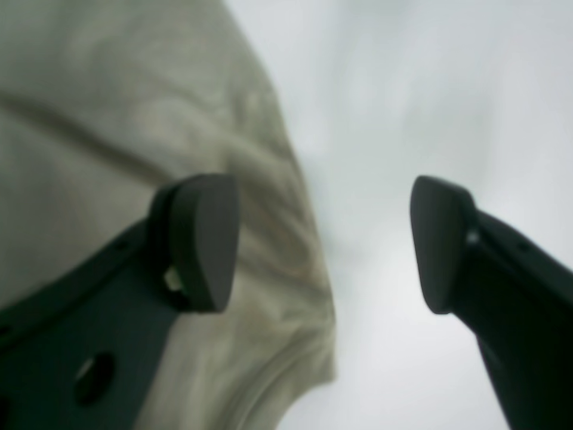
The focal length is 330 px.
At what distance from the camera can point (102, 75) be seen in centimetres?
20.1

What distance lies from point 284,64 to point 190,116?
66 mm

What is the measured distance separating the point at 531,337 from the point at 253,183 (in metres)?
0.165

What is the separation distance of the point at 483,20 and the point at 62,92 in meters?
0.262

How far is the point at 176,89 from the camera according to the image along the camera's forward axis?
20.2 cm

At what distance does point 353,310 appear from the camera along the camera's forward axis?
0.205 metres

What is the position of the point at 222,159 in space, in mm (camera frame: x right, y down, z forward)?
(-38, -34, 203)

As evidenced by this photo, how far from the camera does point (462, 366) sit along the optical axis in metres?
0.201

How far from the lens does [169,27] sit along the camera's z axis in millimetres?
204

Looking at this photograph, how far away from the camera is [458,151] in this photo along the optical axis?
7.95 inches

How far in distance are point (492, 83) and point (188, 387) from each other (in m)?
0.275

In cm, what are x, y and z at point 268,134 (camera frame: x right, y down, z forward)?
(-1.0, -5.0, 20.5)

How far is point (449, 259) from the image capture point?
80mm

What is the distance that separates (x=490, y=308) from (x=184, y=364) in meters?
0.189

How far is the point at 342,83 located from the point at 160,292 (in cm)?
17.0

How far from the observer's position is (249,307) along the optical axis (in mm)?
209

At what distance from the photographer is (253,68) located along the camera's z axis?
0.205m

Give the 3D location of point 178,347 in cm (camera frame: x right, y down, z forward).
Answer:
(-6.4, 8.0, 20.7)
